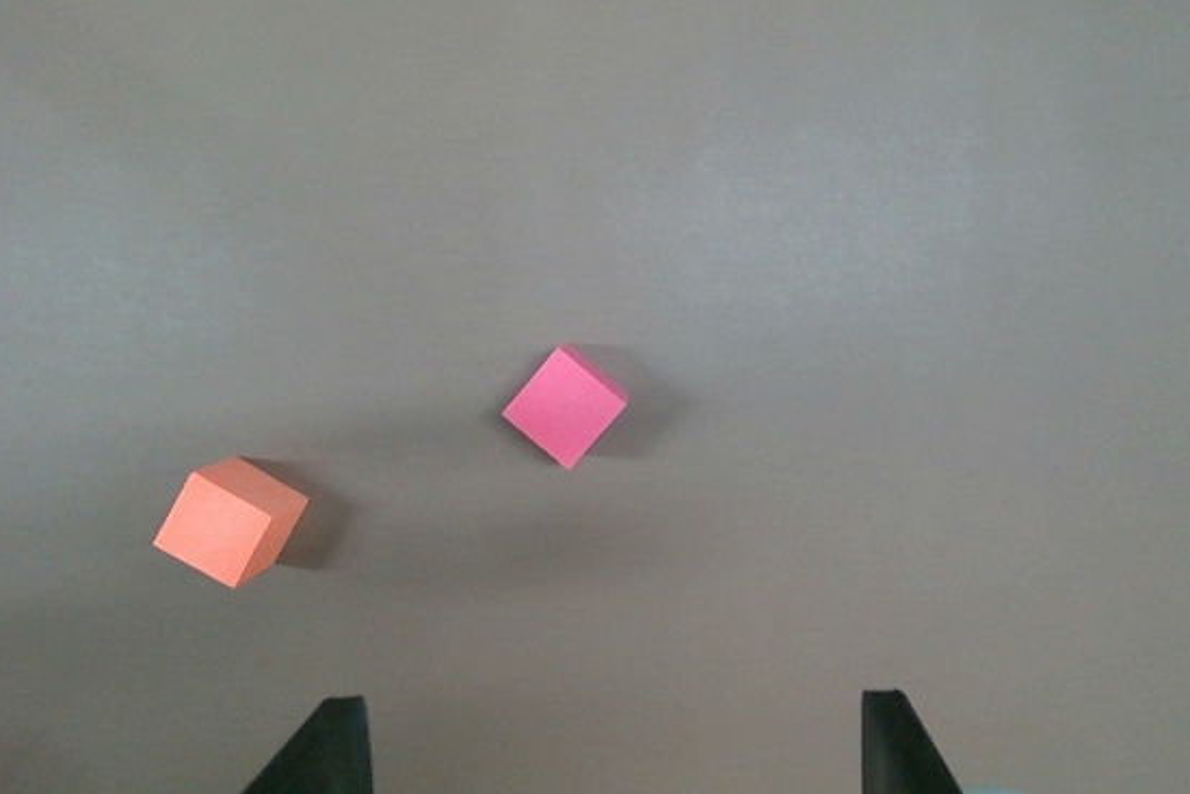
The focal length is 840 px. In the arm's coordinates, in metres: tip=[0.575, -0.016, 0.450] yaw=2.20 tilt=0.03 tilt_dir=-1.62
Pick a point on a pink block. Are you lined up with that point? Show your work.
Pink block: pixel (570, 401)
Spot straight below the gripper: (667, 418)
Error right in the picture ≈ -0.063 m
Error up in the picture ≈ 0.020 m
Picture right, in the arm's axes = (cos(yaw), sin(yaw)) = (cos(2.20), sin(2.20)) = (-0.589, 0.808)
Picture up, in the arm's axes = (-sin(yaw), cos(yaw)) = (-0.808, -0.589)
Move = error right × picture right + error up × picture up = -0.063 × (-0.589, 0.808) + 0.020 × (-0.808, -0.589) = (0.021, -0.063) m
Target = tip + move = (0.575, -0.016) + (0.021, -0.063) = (0.596, -0.079) m
Length of the move = √(0.021² + (-0.063)²) = 0.066 m
Lined up (within 0.02 m)? 0.066 ≥ 0.02, so no
